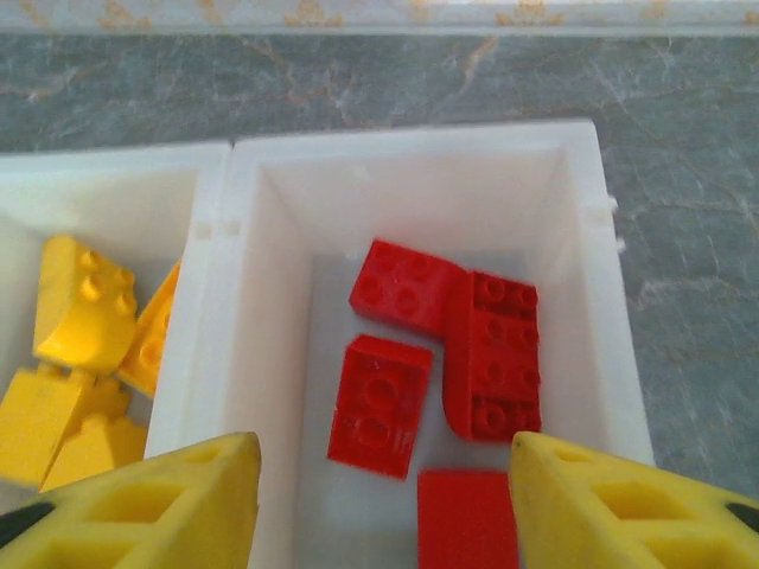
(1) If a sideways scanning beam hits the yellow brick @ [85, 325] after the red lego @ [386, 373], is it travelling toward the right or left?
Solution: Left
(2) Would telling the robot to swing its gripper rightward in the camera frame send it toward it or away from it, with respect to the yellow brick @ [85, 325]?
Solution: Away from it
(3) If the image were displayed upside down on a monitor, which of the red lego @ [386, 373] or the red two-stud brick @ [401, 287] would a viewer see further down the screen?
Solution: The red two-stud brick
